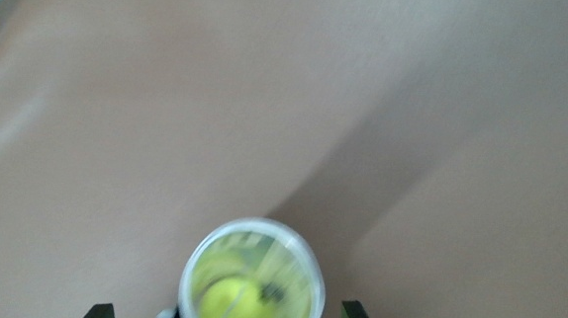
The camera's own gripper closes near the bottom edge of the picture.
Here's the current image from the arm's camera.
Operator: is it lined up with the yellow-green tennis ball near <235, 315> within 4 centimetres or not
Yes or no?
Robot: Yes.
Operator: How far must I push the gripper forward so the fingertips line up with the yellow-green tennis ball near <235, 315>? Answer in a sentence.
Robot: For the fingertips to be even with the yellow-green tennis ball near <235, 315>, the arm must advance 5.0 centimetres.
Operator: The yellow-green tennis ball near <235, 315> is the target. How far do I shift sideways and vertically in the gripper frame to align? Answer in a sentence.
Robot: The sideways and vertical offset from the gripper's axis to the yellow-green tennis ball near <235, 315> is 0.1 centimetres to the right and 2.9 centimetres down.
